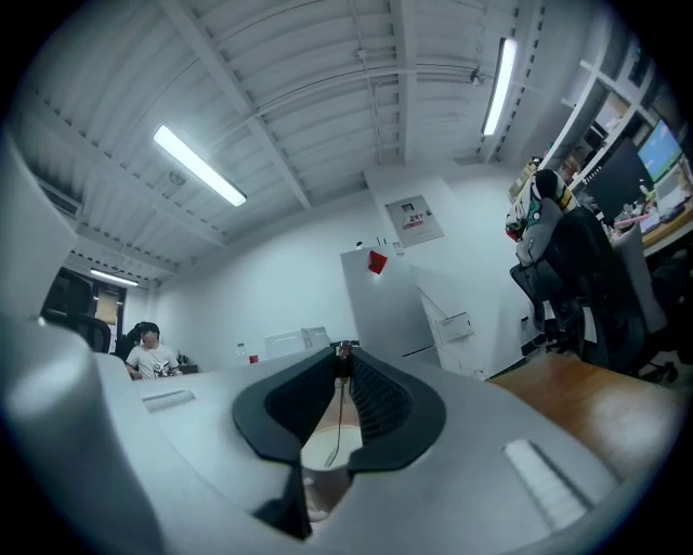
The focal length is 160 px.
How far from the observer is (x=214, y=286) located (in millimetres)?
2380

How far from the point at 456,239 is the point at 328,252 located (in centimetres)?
147.4

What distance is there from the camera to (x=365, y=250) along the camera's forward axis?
127.6 centimetres

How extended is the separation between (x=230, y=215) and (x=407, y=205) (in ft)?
8.646

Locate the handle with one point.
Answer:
(339,417)

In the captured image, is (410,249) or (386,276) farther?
(410,249)

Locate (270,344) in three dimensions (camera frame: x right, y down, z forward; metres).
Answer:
(-0.512, 0.477, 0.987)

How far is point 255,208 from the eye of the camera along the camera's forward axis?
7.508 ft

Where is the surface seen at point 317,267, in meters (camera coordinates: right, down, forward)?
(-0.358, -0.072, 2.004)

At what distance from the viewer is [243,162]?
1.560 metres

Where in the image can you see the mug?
[326,462]

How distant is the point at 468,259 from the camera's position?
4.672ft

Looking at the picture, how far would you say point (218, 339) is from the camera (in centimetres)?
207.3

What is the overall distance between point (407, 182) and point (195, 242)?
3775 millimetres

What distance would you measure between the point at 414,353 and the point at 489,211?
196.1cm

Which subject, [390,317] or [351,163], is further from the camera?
[351,163]

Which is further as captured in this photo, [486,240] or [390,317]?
[486,240]

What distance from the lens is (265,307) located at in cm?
202.2

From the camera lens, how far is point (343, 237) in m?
2.037
